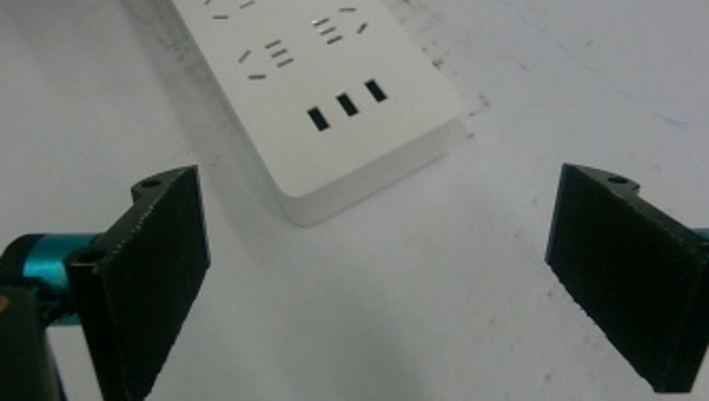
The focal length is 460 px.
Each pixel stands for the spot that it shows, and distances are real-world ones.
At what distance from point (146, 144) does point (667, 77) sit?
0.262 metres

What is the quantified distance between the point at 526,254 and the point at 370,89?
0.097 metres

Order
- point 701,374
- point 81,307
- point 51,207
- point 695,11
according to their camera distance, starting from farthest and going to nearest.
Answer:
point 695,11, point 51,207, point 701,374, point 81,307

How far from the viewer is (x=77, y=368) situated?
17.9cm

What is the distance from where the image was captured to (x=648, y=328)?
3.21 inches

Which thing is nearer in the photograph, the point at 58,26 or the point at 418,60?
the point at 418,60

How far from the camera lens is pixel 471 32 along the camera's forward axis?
251mm

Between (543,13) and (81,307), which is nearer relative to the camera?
(81,307)

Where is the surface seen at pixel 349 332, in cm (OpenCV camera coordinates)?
(-0.2, 5.3, 18.4)

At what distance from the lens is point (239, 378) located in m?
0.177

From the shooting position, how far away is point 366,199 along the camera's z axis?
20.9 centimetres

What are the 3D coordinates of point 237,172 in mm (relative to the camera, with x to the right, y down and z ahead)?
(-55, -13, 216)

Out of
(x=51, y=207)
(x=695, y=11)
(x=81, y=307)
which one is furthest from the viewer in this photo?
(x=695, y=11)

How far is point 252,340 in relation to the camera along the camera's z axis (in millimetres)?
183

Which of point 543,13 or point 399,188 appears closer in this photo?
point 399,188

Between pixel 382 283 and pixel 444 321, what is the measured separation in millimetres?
29

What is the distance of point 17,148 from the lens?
0.225 m

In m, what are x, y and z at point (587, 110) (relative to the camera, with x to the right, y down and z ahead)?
(0.114, -0.044, 0.228)

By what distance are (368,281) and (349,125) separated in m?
0.066

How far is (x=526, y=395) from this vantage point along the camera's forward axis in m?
0.173

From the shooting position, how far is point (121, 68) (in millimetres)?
245

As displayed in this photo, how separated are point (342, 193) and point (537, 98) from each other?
113 millimetres

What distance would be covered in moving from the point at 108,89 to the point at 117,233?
0.639 feet
